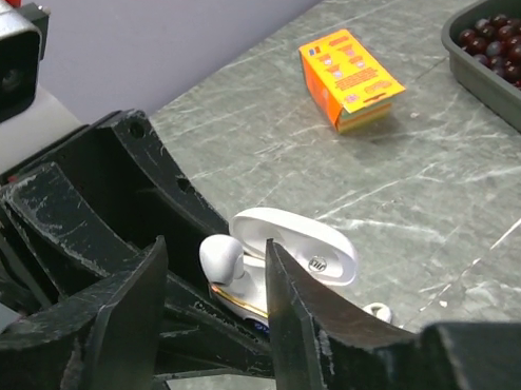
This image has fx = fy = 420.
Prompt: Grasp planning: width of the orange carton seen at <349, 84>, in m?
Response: approx. 0.090 m

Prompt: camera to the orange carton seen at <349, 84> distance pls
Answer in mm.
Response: approx. 503 mm

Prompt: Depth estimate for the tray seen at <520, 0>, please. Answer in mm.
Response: approx. 542 mm

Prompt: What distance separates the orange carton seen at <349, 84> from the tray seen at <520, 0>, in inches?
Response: approx. 10.7 in

